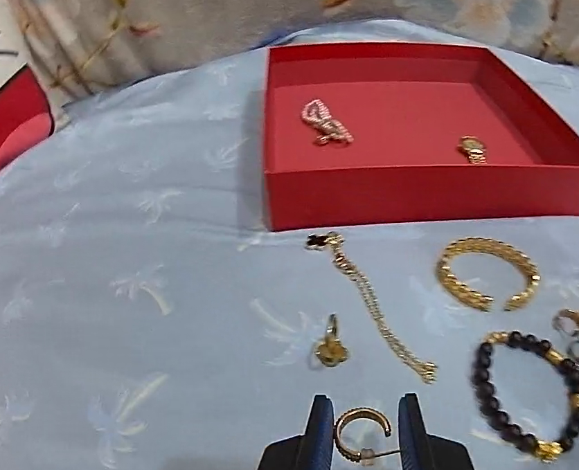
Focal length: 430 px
**what depth is pixel column 252, row 25 at
I need it in mm.**
Approx. 516 millimetres

**What's the range from the camera to pixel column 271, row 241, in mm?**
Approx. 271 millimetres

**Next, the distance between pixel column 271, row 241 and pixel column 105, row 278. I need it in mm.**
Approx. 111 millimetres

